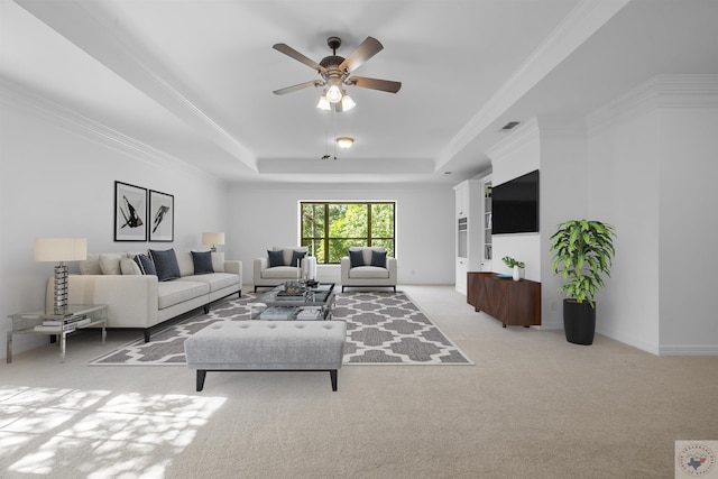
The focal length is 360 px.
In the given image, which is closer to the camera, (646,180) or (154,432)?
(154,432)

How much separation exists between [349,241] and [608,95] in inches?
256

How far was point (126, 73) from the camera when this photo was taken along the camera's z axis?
3141mm

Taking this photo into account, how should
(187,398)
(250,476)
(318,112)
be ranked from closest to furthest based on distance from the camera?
1. (250,476)
2. (187,398)
3. (318,112)

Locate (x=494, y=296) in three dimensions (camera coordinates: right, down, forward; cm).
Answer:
(178, 75, 470)

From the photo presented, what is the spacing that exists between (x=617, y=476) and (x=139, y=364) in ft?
11.2

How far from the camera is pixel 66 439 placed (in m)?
1.92

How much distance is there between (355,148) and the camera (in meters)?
6.75

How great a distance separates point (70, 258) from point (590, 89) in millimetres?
5180

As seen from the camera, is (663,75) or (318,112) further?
(318,112)

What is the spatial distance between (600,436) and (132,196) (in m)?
5.97

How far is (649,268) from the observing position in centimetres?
345

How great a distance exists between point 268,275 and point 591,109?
19.2ft

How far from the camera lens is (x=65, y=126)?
3984 mm

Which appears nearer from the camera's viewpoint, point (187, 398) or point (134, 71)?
point (187, 398)

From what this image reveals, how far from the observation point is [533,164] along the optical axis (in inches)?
179

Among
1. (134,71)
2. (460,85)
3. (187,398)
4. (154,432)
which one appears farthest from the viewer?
(460,85)

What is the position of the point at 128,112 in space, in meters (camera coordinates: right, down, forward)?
(-2.56, -1.41, 3.97)

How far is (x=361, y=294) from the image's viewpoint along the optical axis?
7.06m

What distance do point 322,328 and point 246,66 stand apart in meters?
2.62

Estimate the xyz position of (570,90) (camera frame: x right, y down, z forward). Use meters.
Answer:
(2.06, -1.45, 3.47)

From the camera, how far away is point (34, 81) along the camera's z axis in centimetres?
325

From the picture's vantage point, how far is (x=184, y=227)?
6.80m
